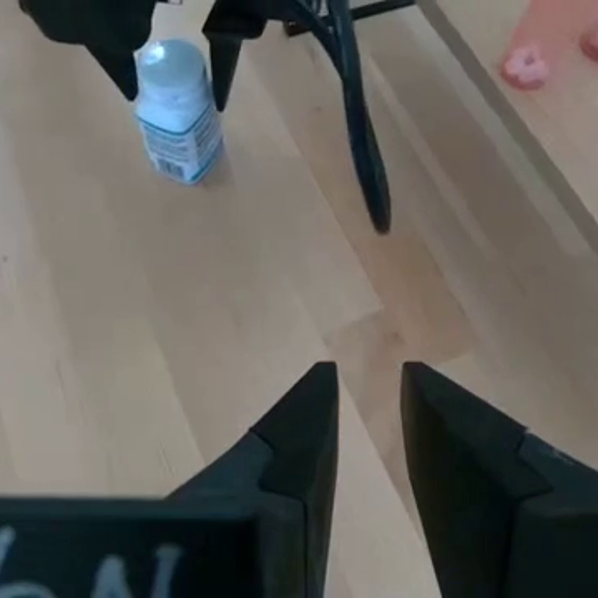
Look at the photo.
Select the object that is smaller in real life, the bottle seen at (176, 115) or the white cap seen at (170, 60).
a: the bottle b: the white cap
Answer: b
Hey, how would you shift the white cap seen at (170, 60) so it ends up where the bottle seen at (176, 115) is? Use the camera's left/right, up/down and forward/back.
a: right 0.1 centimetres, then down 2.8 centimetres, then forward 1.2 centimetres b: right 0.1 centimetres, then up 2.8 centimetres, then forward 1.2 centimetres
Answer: a
